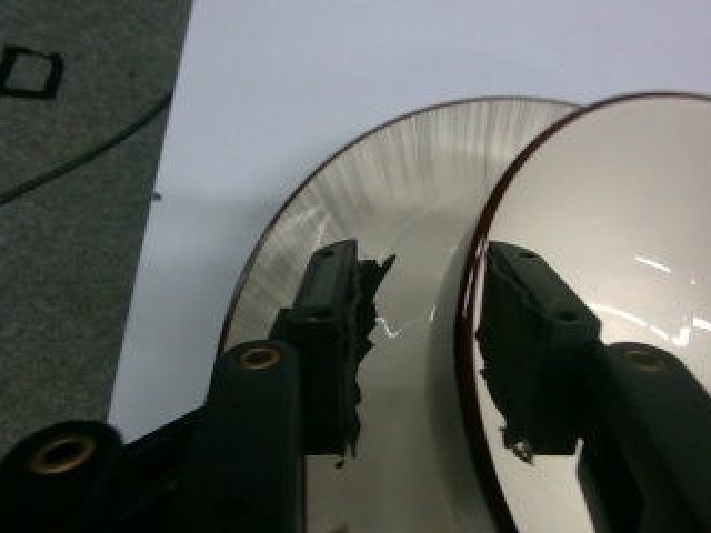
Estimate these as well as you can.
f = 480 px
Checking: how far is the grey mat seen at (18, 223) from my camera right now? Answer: Relative to the camera, the grey mat seen at (18, 223) sits at a depth of 79.7 centimeters.
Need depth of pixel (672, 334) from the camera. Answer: The photo places pixel (672, 334) at a depth of 15.2 centimeters.
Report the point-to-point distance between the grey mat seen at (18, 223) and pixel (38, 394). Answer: As the crow flies, the grey mat seen at (18, 223) to pixel (38, 394) is 28.3 centimeters.
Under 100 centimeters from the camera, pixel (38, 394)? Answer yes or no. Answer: Yes
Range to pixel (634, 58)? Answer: In camera coordinates, pixel (634, 58) has a depth of 20.8 centimeters.
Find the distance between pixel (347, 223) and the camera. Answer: Pixel (347, 223) sits 13.6 centimeters from the camera.
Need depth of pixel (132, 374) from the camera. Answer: The range from the camera to pixel (132, 374) is 13.0 centimeters.
